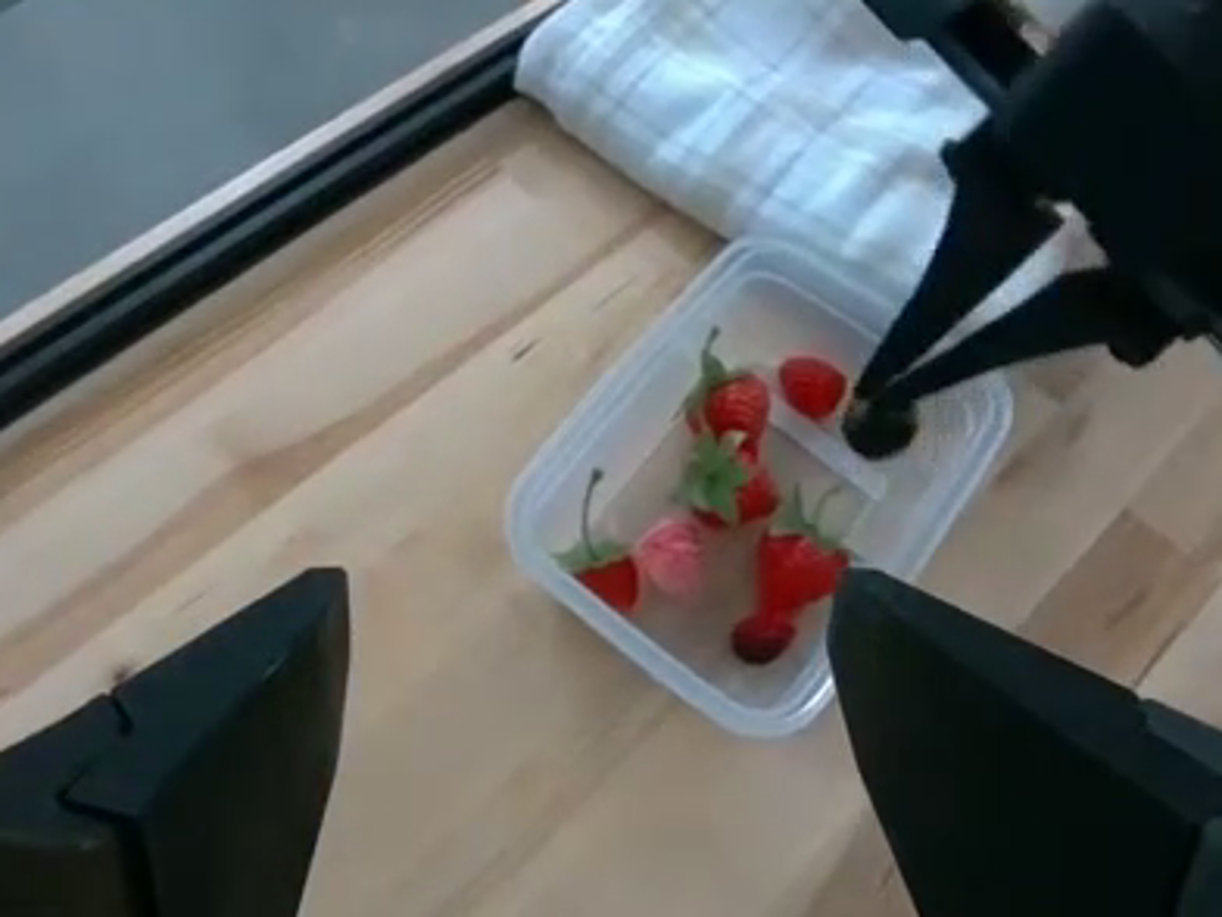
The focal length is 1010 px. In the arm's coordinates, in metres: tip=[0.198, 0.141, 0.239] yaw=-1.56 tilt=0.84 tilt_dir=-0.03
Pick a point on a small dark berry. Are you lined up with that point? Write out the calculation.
Small dark berry: at (880, 435)
Where the gripper would land if lowered straight down: (518, 869)
Offset right in the picture ≈ 0.145 m
Offset up in the picture ≈ 0.161 m
Picture right, in the arm's axes = (cos(yaw), sin(yaw)) = (cos(-1.56), sin(-1.56)) = (0.011, -1.000)
Picture up, in the arm's axes = (-sin(yaw), cos(yaw)) = (1.000, 0.011)
Move = offset right × picture right + offset up × picture up = 0.145 × (0.011, -1.000) + 0.161 × (1.000, 0.011) = (0.163, -0.143) m
Target = tip + move = (0.198, 0.141) + (0.163, -0.143) = (0.361, -0.002) m
Distance to move = √(0.163² + (-0.143)²) = 0.217 m
Lined up (within 0.02 m)? 0.217 ≥ 0.02, so no
